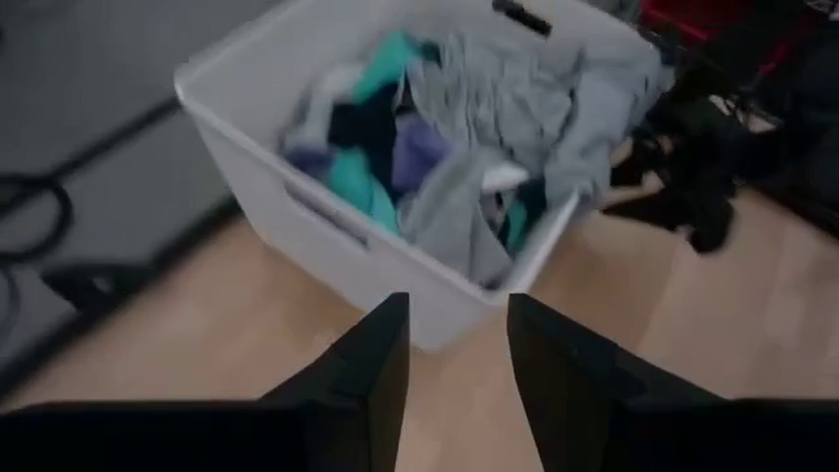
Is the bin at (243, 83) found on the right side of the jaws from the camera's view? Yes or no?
No
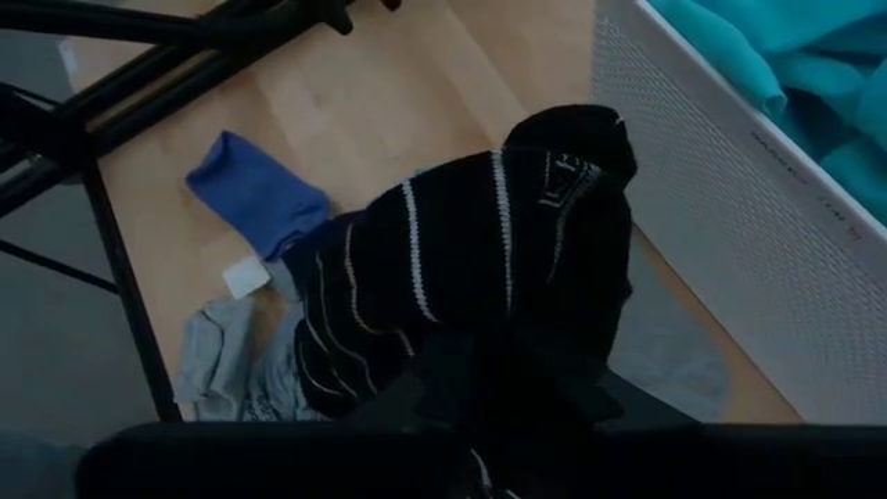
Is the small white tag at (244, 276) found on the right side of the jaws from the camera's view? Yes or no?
No
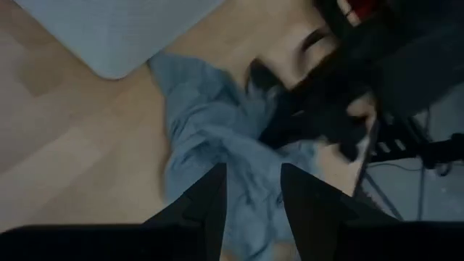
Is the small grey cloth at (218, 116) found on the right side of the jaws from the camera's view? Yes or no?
No
